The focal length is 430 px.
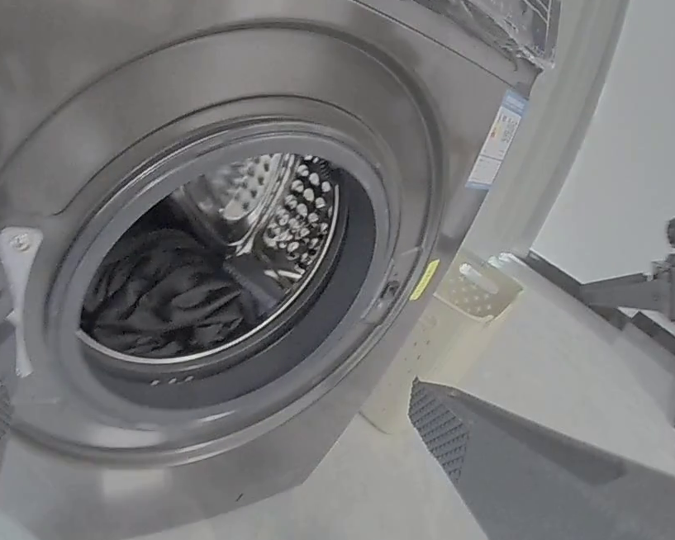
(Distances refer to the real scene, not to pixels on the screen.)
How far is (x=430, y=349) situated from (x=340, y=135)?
633mm

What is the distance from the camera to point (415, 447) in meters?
0.97

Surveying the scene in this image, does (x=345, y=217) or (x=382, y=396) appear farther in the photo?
(x=382, y=396)

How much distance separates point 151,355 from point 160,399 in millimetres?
59

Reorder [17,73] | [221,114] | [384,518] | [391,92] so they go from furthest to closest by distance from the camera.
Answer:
[384,518] > [391,92] > [221,114] > [17,73]

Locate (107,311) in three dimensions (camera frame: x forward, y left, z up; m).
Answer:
(0.457, 0.262, -0.058)

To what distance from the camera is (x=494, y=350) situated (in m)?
1.52

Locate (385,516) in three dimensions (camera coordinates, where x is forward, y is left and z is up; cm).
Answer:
(78.5, -10.8, -45.5)

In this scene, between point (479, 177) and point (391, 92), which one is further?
point (479, 177)

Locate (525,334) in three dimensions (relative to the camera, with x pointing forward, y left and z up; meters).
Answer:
(1.734, -0.744, -0.268)

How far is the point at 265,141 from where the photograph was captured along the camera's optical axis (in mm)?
263

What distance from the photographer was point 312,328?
1.615 ft

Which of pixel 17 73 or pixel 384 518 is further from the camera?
pixel 384 518

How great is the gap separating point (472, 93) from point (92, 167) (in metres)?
0.33

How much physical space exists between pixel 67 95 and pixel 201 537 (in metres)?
0.66

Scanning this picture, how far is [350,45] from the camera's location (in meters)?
0.26

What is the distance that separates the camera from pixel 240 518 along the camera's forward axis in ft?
2.15

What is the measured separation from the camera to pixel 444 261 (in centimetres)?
52.9

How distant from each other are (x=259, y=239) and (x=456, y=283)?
660 mm

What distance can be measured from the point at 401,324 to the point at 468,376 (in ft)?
2.80

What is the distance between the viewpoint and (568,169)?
2.40m

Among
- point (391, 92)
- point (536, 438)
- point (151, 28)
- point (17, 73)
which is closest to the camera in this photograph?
point (536, 438)

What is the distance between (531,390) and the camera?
1.38 meters
